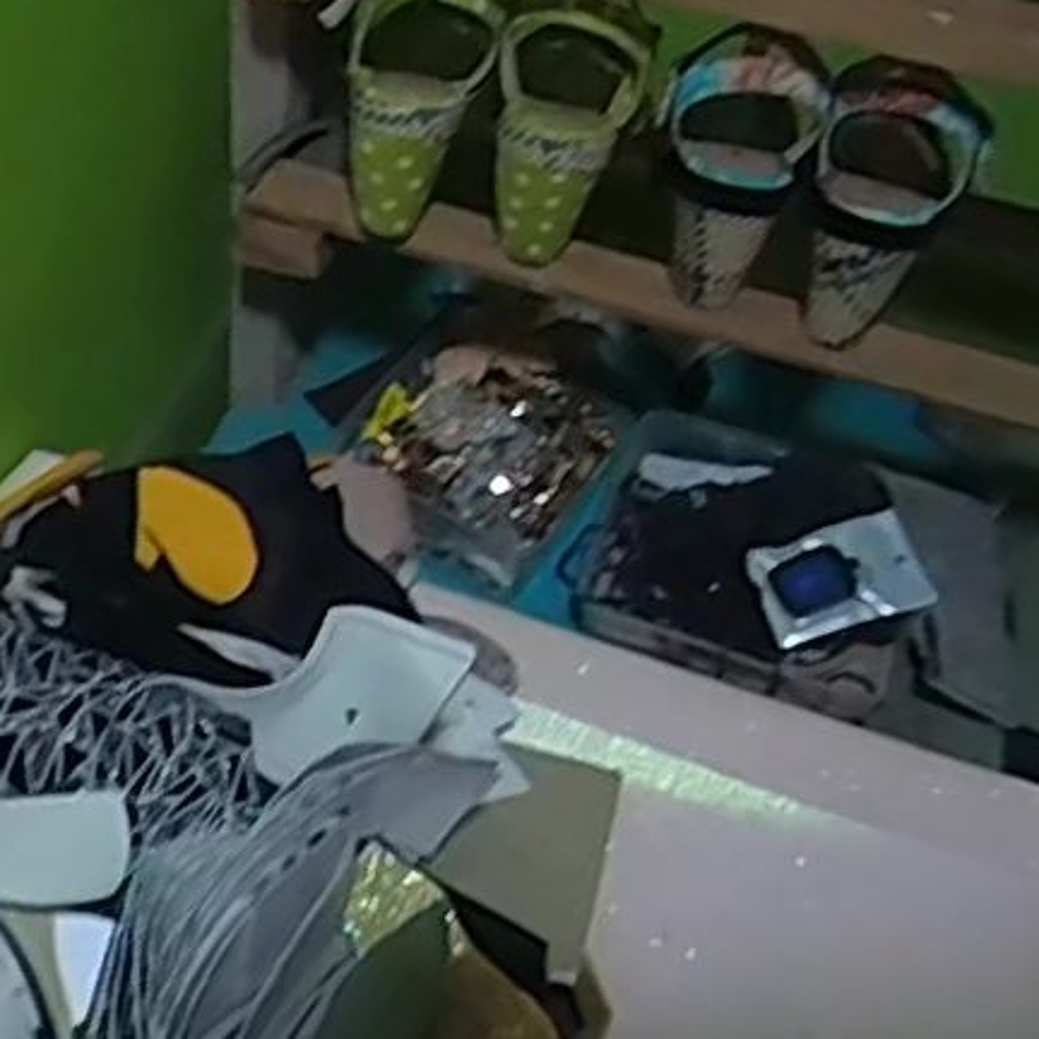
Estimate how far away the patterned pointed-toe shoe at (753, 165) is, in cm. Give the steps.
Edge pixels: (807, 41), (678, 299)
Actual size across the line of sight ~ 15.2 cm
Apparent size = sqrt((807 - 678)**2 + (299 - 41)**2) = 288 px
Focal length ~ 1460 px
Depth = focal length * actual size / apparent size = 1460 * 15.2 / 288 = 77.1 cm
